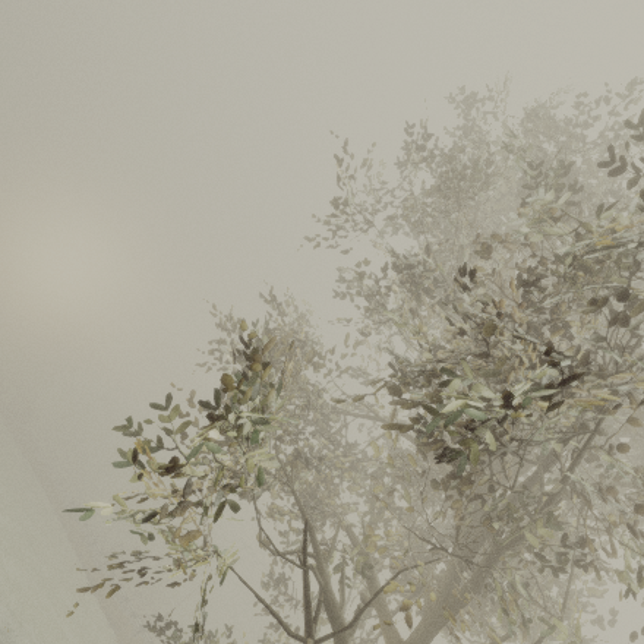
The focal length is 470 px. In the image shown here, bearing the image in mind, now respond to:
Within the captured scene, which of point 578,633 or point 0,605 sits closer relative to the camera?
point 578,633

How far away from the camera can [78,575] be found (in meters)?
34.6

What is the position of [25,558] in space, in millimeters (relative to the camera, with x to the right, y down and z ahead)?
(-13870, 11170, 23630)

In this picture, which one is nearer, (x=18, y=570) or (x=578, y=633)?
(x=578, y=633)

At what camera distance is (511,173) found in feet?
24.7

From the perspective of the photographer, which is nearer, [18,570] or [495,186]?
[495,186]

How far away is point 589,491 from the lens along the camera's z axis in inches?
184

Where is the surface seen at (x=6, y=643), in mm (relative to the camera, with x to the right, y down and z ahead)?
(-8193, 8433, 13183)

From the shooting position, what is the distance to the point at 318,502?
11.1 metres

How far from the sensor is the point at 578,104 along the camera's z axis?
27.1 ft

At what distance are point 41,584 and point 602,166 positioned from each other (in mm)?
27882

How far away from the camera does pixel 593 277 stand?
4278mm

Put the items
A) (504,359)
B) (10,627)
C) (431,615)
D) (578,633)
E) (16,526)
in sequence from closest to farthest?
(504,359) < (578,633) < (431,615) < (10,627) < (16,526)

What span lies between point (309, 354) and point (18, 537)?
25.1 metres

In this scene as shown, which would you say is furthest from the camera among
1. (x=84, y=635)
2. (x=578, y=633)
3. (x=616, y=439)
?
(x=84, y=635)

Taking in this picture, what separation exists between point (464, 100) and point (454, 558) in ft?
34.0

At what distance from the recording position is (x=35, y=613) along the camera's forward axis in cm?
1847
